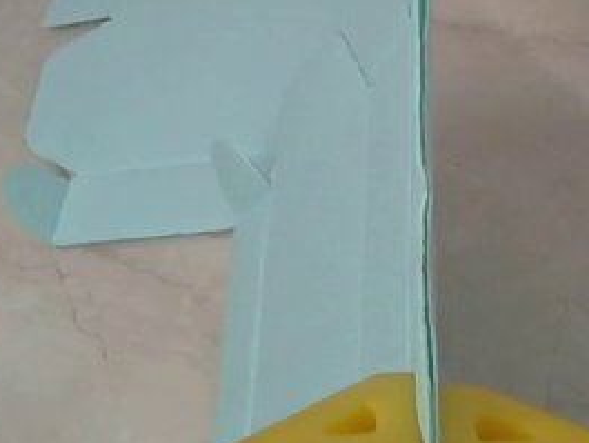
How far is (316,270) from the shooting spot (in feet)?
1.291

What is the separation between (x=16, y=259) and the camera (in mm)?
459

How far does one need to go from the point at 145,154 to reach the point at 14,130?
3.51 inches

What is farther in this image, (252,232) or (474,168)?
(252,232)

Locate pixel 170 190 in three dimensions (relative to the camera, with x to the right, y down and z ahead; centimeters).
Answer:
(-6.0, -1.6, 44.3)

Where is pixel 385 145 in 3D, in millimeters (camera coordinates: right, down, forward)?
(43, -36, 409)

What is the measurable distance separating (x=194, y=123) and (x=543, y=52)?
0.593 feet

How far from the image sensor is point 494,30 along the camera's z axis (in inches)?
16.51

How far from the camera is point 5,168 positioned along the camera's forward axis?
49.1 centimetres

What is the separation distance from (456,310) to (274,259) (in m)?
0.088

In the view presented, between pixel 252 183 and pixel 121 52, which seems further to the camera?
pixel 121 52

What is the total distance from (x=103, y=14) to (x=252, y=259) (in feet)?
0.657

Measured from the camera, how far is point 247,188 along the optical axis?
16.82 inches

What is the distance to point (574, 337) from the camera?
0.342 m

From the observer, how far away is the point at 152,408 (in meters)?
0.396

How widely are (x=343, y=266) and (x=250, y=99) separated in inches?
4.42

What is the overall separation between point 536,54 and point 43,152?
0.868ft

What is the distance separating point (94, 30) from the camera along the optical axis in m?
0.519

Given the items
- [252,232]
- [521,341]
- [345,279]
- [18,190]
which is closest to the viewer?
[521,341]

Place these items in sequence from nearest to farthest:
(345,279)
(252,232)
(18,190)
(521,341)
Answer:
(521,341) < (345,279) < (252,232) < (18,190)

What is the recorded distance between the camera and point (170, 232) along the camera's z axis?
432 mm

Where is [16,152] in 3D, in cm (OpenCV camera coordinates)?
(-14.8, -3.9, 49.4)
